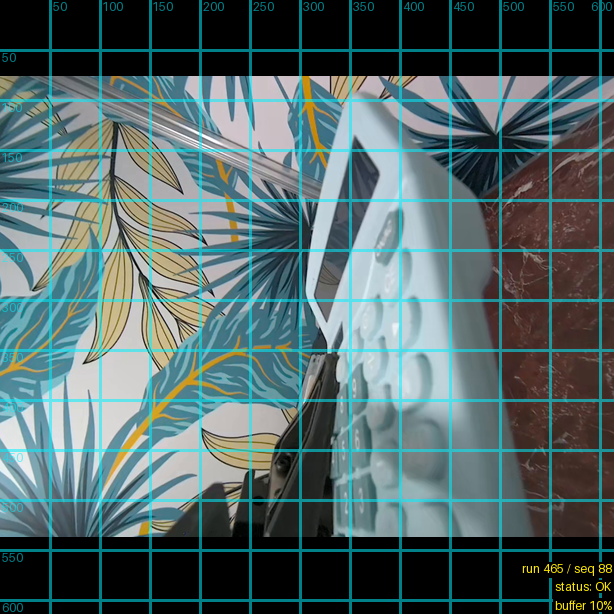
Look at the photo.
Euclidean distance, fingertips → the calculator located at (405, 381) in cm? 4.7 cm
